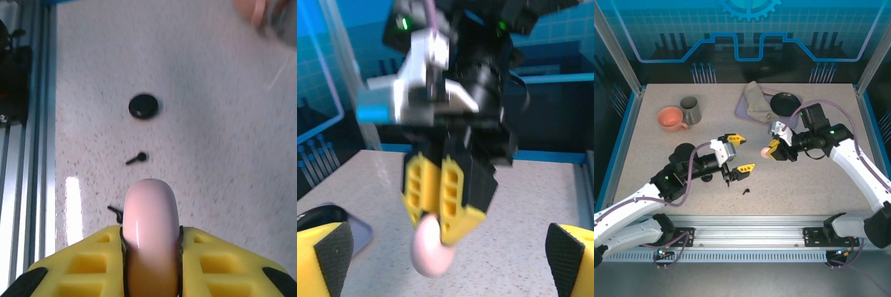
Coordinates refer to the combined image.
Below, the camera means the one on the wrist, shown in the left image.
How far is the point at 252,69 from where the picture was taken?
42.5cm

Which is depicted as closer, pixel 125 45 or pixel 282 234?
pixel 282 234

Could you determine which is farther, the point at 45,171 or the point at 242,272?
the point at 45,171

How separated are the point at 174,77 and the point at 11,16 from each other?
1.490 feet

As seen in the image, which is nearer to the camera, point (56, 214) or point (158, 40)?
point (56, 214)

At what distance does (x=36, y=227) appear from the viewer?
0.337m

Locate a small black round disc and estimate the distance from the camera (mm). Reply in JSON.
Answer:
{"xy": [143, 106], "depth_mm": 391}

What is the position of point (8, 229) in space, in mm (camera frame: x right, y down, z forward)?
(-199, 116, 341)

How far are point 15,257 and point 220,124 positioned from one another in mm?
350

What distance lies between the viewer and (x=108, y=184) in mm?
354

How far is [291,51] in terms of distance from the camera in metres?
0.433

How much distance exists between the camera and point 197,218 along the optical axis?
31.8 centimetres

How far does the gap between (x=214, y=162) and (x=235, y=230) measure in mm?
97

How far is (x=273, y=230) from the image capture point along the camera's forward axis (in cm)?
30.0

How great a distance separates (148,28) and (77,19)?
173 mm

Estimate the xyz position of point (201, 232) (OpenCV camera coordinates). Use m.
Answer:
(0.018, 0.029, 0.083)

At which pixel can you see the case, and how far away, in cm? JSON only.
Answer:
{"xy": [151, 210], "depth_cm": 8.3}

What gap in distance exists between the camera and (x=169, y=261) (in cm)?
7.5

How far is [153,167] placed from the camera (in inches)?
14.11
